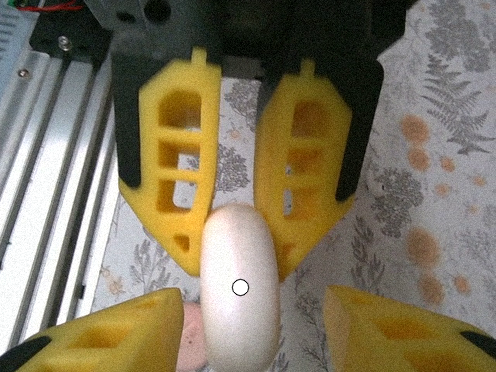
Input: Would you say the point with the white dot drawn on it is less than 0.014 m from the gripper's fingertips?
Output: no
